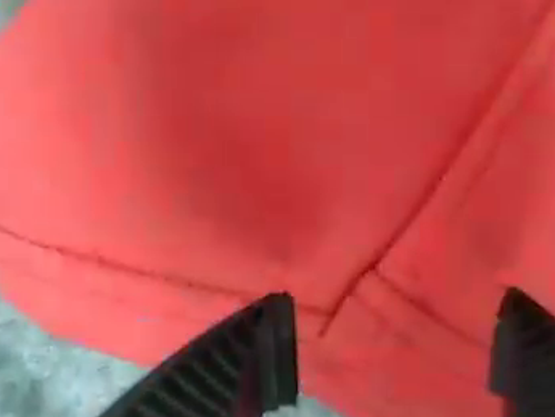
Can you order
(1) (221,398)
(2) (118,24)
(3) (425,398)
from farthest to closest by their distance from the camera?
(3) (425,398), (2) (118,24), (1) (221,398)

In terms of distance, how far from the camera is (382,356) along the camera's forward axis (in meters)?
0.154

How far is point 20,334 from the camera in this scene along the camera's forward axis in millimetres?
174

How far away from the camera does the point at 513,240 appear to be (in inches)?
5.75

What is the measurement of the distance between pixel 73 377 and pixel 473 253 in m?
0.097

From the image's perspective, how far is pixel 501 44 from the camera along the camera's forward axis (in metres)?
0.138

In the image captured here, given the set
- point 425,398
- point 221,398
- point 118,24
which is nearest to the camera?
point 221,398

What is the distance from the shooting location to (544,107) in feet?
0.459

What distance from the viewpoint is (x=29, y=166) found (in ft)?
0.467

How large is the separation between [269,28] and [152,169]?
3.5 centimetres

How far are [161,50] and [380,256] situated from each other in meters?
0.059

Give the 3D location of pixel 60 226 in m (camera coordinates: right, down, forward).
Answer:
(-0.041, 0.003, 0.144)

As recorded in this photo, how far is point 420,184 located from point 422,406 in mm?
50

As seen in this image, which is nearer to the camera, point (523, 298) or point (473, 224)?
point (523, 298)

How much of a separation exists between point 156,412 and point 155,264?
0.161ft

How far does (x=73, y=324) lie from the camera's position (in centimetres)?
15.6

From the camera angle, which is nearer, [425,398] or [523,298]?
[523,298]

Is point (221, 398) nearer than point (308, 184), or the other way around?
point (221, 398)

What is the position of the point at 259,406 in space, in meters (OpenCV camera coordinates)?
(-0.003, 0.032, 0.117)

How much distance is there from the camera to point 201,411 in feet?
0.333

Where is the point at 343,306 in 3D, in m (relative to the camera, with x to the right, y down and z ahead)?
(0.014, 0.020, 0.151)

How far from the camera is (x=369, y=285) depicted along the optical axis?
0.490 feet
